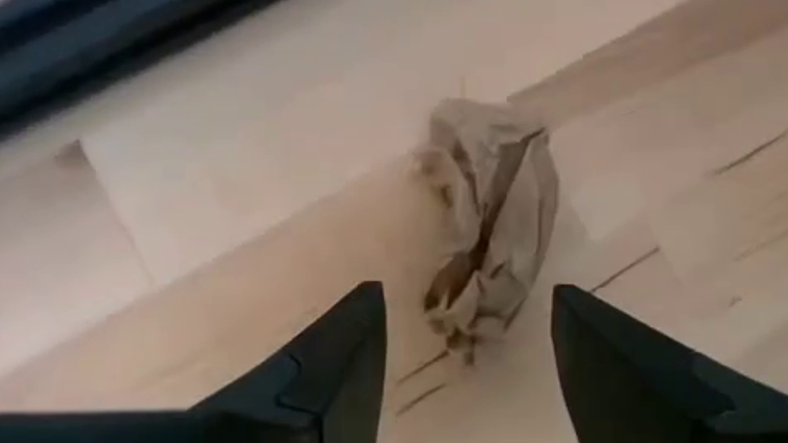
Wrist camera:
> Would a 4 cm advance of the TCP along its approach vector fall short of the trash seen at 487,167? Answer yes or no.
no
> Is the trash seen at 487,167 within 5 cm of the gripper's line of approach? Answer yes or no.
yes
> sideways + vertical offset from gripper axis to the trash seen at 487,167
0.3 cm to the right and 2.4 cm up
